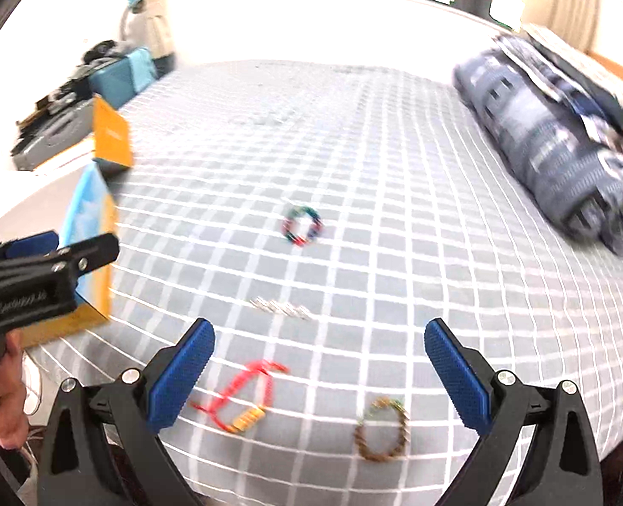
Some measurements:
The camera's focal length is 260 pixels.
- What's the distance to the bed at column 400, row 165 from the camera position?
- about 50.3 cm
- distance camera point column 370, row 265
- about 32.4 cm
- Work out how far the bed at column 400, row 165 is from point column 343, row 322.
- about 37.7 cm
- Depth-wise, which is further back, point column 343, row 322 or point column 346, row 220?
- point column 346, row 220
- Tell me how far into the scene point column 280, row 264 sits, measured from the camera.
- about 32.1 cm
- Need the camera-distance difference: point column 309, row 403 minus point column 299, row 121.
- about -41.6 cm
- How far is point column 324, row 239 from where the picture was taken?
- about 35.1 cm
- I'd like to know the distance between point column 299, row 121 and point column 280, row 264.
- about 48.1 cm
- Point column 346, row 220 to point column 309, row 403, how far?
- about 25.3 cm
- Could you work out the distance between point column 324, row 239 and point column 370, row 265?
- about 7.2 cm
